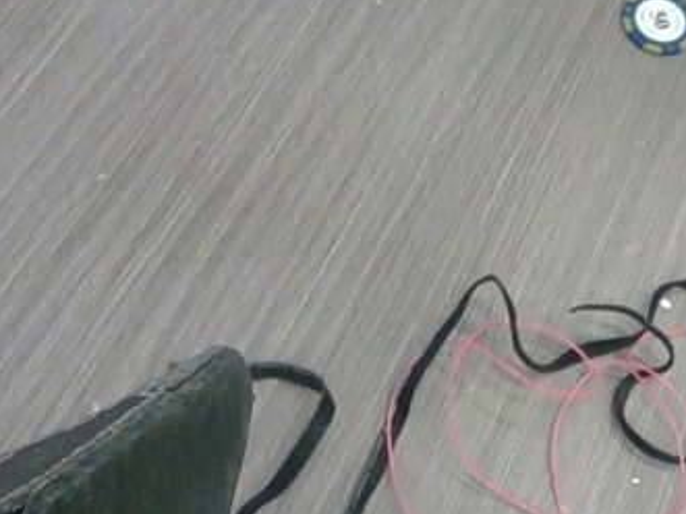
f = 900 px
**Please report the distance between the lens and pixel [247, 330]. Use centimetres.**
39.2 cm.

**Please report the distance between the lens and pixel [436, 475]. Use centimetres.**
36.4 cm.

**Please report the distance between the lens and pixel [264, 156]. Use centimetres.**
42.3 cm.

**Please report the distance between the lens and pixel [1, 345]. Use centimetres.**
39.6 cm.

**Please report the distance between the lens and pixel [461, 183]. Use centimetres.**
41.2 cm.

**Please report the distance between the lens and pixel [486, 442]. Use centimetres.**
36.8 cm.

